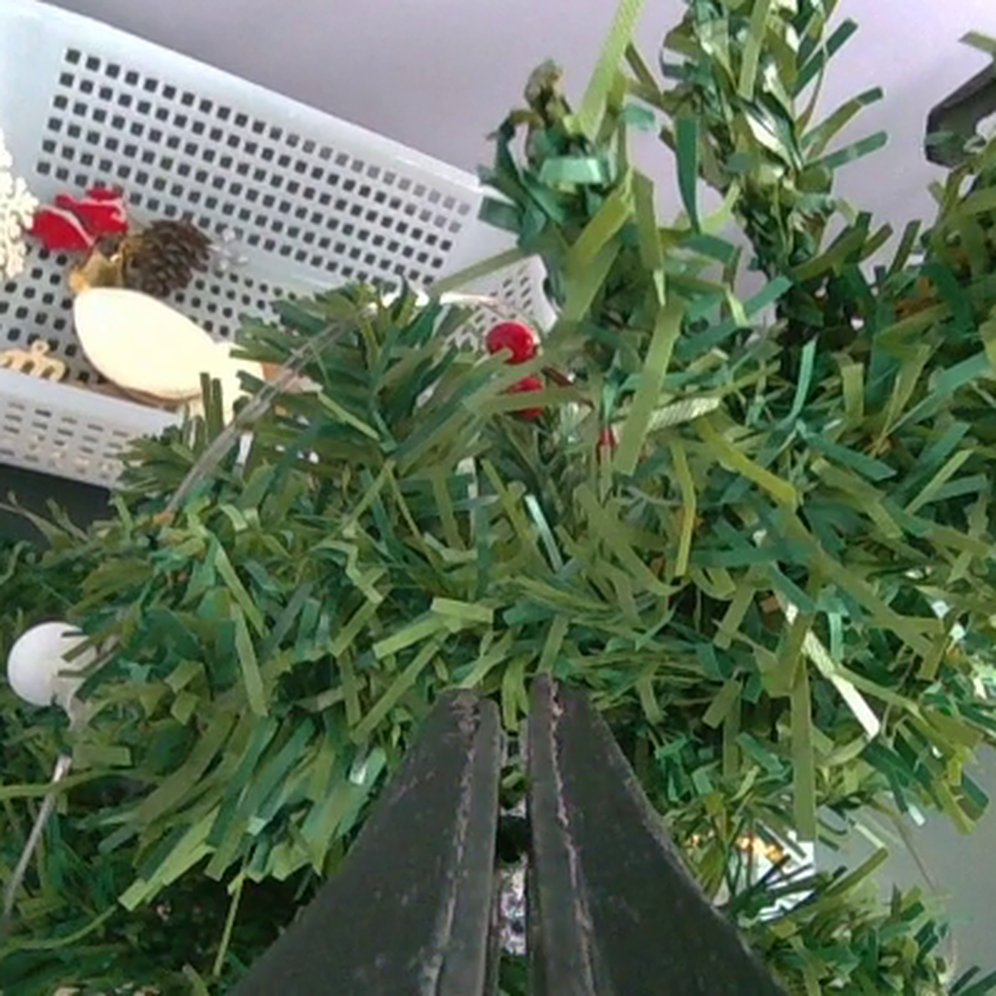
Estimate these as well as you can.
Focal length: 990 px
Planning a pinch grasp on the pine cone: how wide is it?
Around 45 mm, I'd say.
